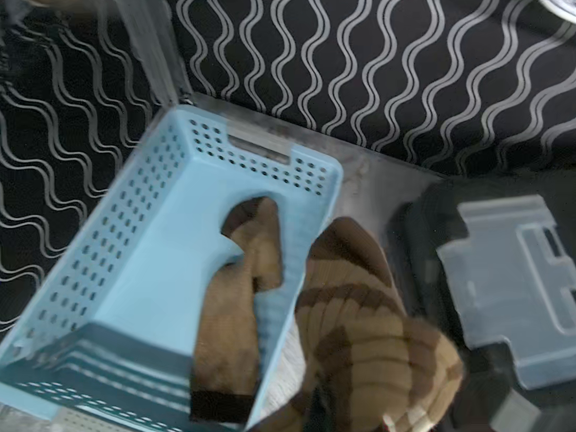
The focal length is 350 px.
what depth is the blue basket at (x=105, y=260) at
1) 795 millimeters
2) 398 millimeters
2
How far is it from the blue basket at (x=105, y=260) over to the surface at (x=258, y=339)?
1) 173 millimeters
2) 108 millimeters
1
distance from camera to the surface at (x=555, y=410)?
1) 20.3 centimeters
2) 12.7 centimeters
1
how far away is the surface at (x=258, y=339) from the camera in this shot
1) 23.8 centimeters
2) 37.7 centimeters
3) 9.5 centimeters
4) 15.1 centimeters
2
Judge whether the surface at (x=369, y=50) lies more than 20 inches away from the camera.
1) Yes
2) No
2
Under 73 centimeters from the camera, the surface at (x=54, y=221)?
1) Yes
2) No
1
